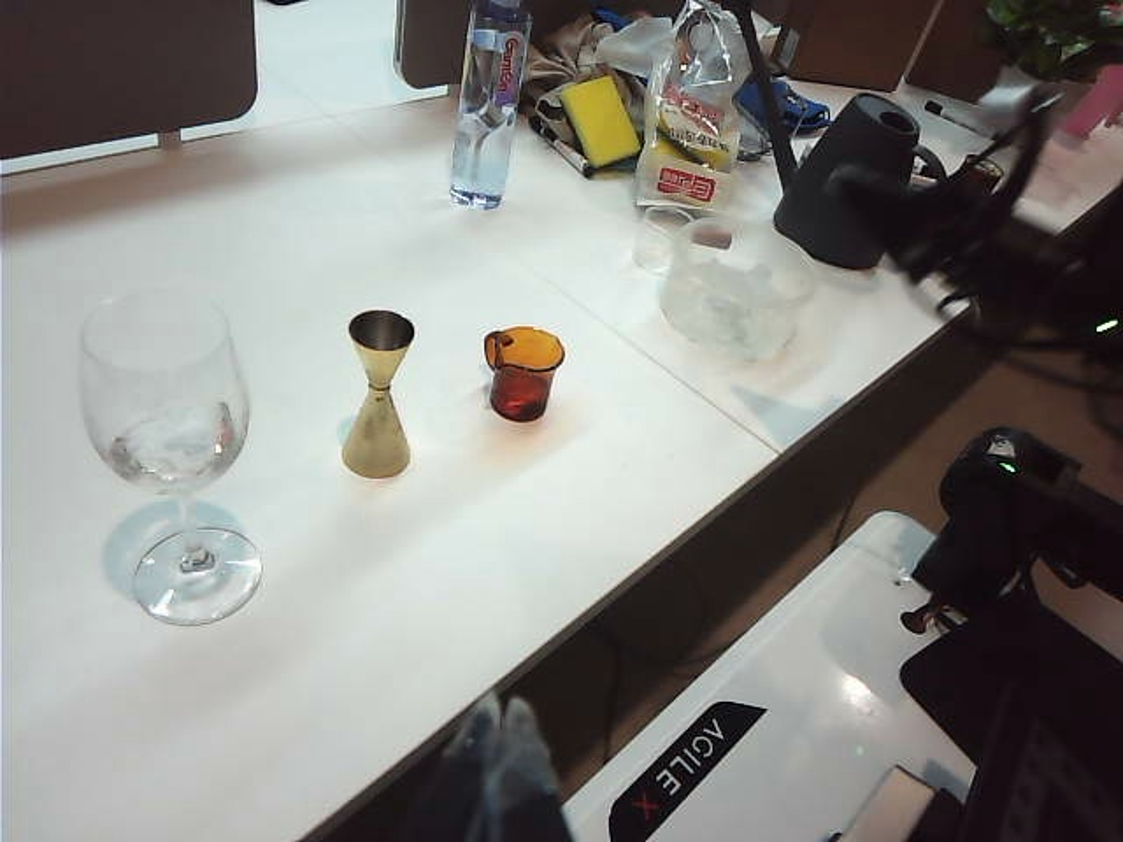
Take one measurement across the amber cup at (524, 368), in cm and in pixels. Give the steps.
Real size ~ 7.9 cm
Edge pixels: (524, 327), (524, 420)
Size in the image = 420 - 327 = 93 px
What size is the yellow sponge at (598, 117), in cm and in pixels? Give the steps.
Real size ~ 10.4 cm
Edge pixels: (583, 82), (616, 160)
Size in the image = sqrt((616 - 583)**2 + (160 - 82)**2) = 85 px
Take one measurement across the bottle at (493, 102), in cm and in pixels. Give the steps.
Real size ~ 5.9 cm
Edge pixels: (461, 98), (516, 106)
Size in the image = sqrt((516 - 461)**2 + (106 - 98)**2) = 56 px
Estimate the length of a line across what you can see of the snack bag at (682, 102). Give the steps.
Real size ~ 11.0 cm
Edge pixels: (646, 98), (736, 110)
Size in the image = sqrt((736 - 646)**2 + (110 - 98)**2) = 91 px
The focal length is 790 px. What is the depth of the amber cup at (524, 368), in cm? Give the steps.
Distance from the camera = focal length * real size / size in the image = 790 * 7.9 / 93 = 67.1 cm
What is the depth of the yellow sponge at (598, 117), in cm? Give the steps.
Distance from the camera = focal length * real size / size in the image = 790 * 10.4 / 85 = 96.7 cm
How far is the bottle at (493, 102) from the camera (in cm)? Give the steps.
Distance from the camera = focal length * real size / size in the image = 790 * 5.9 / 56 = 83.2 cm
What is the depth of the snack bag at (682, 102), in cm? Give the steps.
Distance from the camera = focal length * real size / size in the image = 790 * 11.0 / 91 = 95.5 cm
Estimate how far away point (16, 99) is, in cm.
71.7
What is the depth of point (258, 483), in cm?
57.6
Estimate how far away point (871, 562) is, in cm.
65.5
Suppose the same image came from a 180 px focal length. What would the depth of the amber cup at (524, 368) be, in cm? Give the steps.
Distance from the camera = focal length * real size / size in the image = 180 * 7.9 / 93 = 15.3 cm
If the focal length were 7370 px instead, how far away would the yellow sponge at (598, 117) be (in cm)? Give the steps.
Distance from the camera = focal length * real size / size in the image = 7370 * 10.4 / 85 = 901.7 cm
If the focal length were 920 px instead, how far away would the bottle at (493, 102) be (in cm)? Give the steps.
Distance from the camera = focal length * real size / size in the image = 920 * 5.9 / 56 = 96.9 cm
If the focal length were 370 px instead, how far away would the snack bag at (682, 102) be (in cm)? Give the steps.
Distance from the camera = focal length * real size / size in the image = 370 * 11.0 / 91 = 44.7 cm
